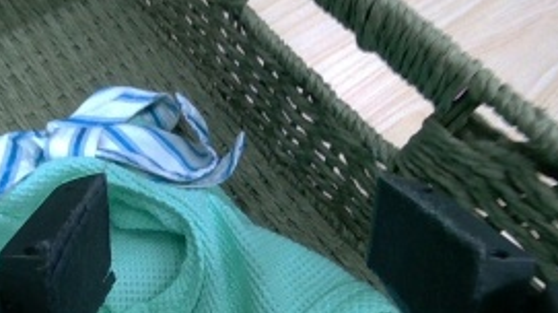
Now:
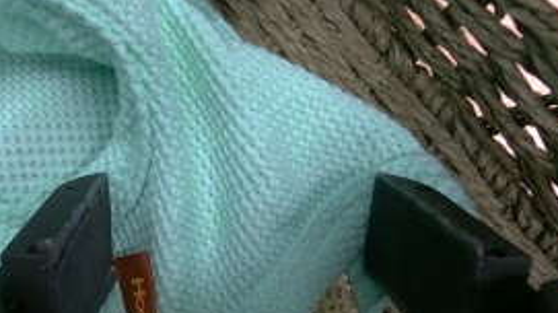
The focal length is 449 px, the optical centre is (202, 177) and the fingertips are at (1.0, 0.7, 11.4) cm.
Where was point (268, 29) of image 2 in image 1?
[268, 216]
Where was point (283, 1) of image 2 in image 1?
[275, 200]
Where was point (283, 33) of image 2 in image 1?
[276, 219]
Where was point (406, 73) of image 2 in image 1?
[352, 241]
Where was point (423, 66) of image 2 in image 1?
[361, 238]
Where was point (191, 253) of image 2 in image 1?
out of view
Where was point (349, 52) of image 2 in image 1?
[316, 230]
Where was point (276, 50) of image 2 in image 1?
[273, 228]
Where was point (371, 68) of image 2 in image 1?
[330, 239]
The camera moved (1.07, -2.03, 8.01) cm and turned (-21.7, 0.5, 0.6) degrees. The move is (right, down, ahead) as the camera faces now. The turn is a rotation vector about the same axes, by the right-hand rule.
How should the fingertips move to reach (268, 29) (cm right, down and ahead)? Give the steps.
Same point in image 1: (268, 216)
Lens distortion: small, but there's too little parallax to triangulate reliably
Depth ≈ 12.6 cm
Right of the camera = (x − centre x) × depth / focal length = (268 − 202) × 12.6 / 449 = 1.9 cm
Down from the camera = (y − centre y) × depth / focal length = (29 − 177) × 12.6 / 449 = -4.2 cm
From the fingertips = (right, down, depth) − fingertips = (1.9, -4.2, 12.6) − (1.0, 0.7, 11.4) = (0.9, -4.9, 1.2) cm
Would the fingertips close on that exact spot? no
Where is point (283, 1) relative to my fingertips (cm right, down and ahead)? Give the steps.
Same point in image 1: (275, 200)
Lens distortion: small, but there's too little parallax to triangulate reliably
Depth ≈ 12.7 cm
Right of the camera = (x − centre x) × depth / focal length = (283 − 202) × 12.7 / 449 = 2.3 cm
Down from the camera = (y − centre y) × depth / focal length = (1 − 177) × 12.7 / 449 = -5.0 cm
From the fingertips = (right, down, depth) − fingertips = (2.3, -5.0, 12.7) − (1.0, 0.7, 11.4) = (1.3, -5.7, 1.3) cm
Would the fingertips close on that exact spot? no
